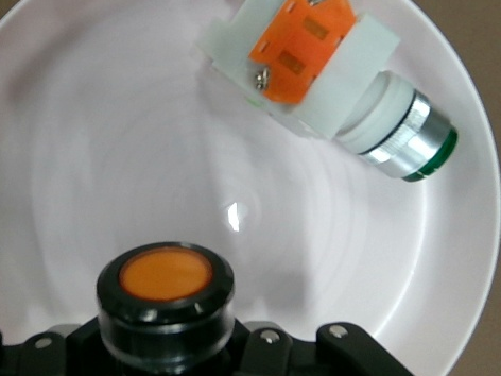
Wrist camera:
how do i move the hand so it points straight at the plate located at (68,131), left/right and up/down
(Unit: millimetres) left 34 mm; up 69 mm
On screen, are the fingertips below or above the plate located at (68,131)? below
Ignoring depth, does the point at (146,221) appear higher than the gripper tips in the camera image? yes
